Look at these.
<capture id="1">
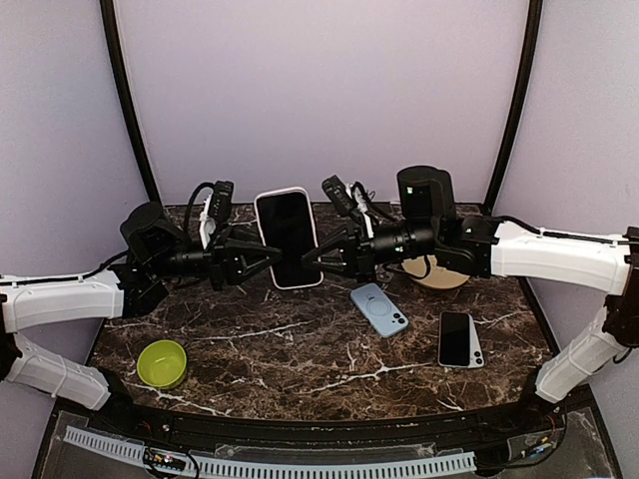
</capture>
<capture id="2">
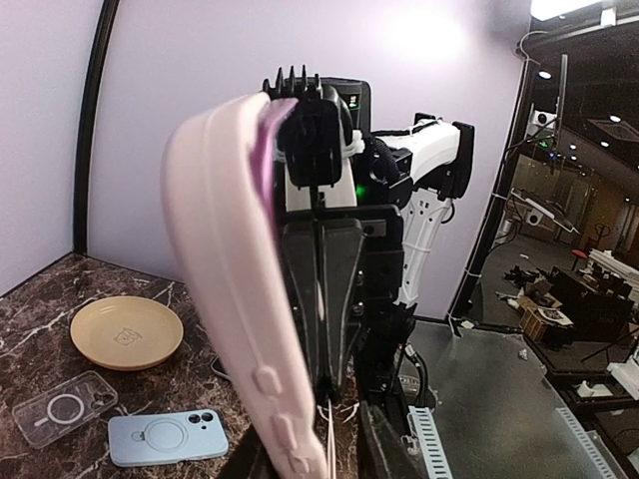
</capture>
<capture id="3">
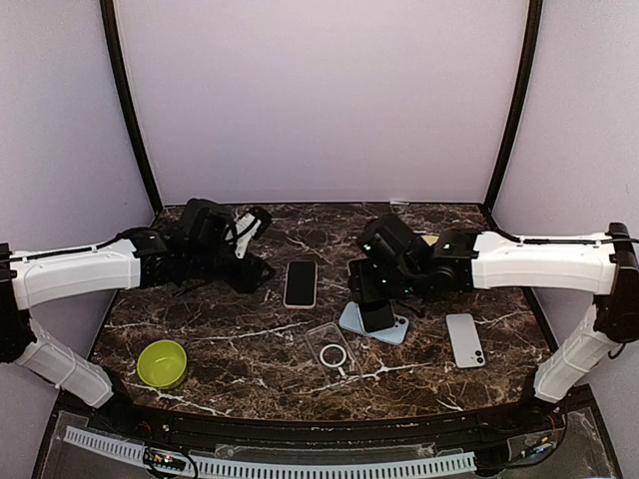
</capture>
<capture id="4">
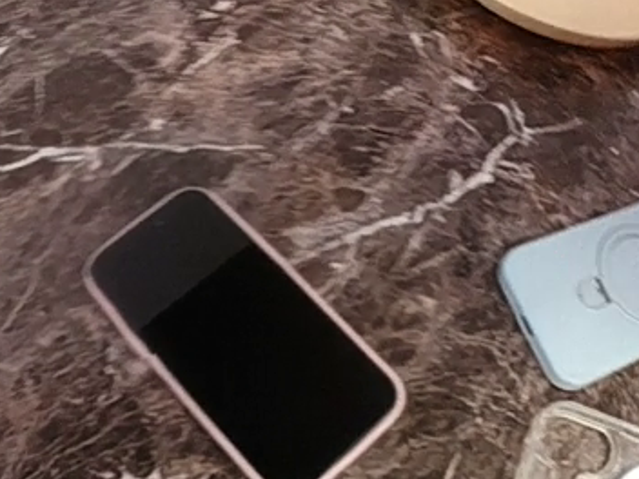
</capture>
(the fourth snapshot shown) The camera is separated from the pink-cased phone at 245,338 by 26.7 centimetres.
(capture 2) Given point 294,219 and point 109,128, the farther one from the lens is point 109,128.
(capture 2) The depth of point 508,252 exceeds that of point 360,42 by 405.2 centimetres.
